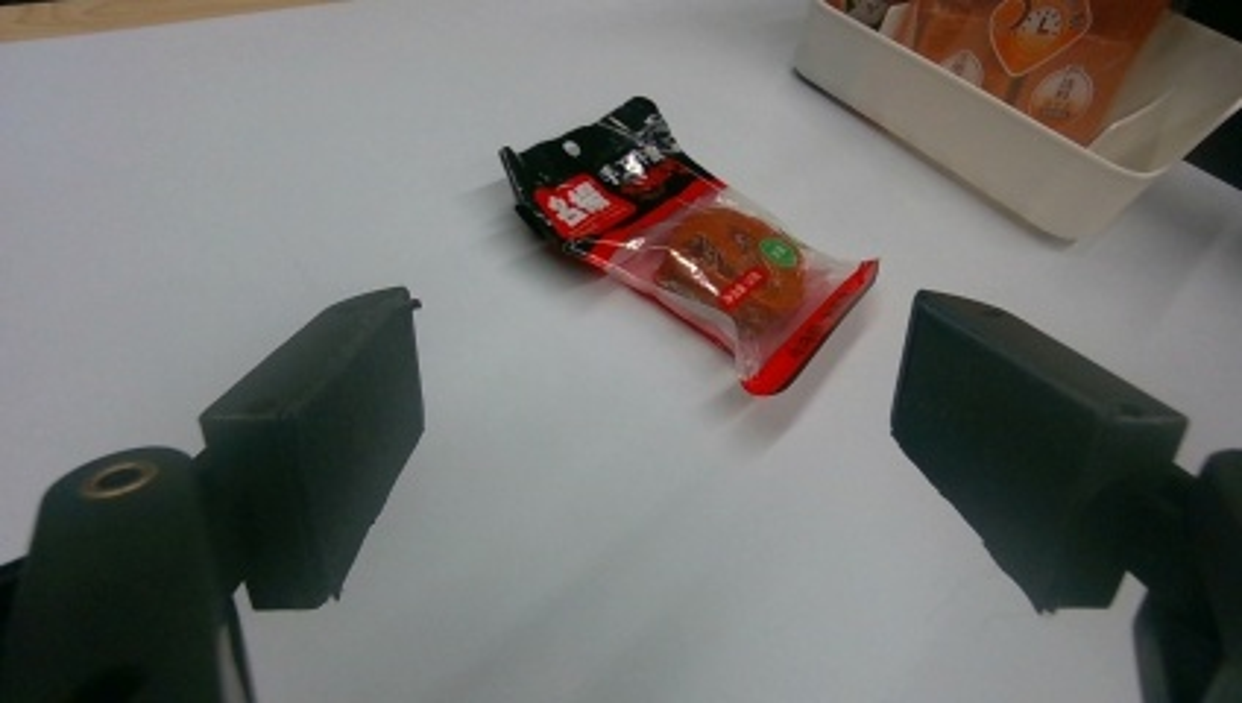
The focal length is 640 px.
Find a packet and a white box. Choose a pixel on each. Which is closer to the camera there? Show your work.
Packet: pixel (613, 191), depth ≈ 28.9 cm
White box: pixel (1067, 186), depth ≈ 33.4 cm
Depths: 28.9 < 33.4
Closer: packet
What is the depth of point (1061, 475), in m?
0.07
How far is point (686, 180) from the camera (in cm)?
30.7
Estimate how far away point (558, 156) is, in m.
0.28
